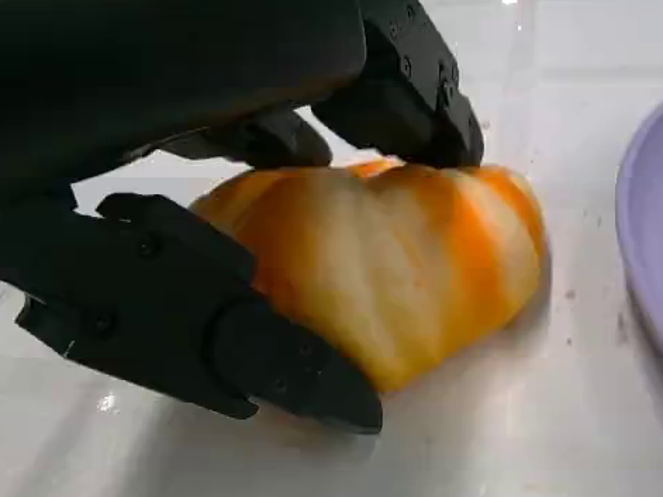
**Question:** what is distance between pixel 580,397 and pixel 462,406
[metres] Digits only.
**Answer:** 0.029

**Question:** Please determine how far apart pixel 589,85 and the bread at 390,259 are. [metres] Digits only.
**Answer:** 0.162

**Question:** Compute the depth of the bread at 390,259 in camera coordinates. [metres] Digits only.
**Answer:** 0.128

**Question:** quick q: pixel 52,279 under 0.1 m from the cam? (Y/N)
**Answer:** Y

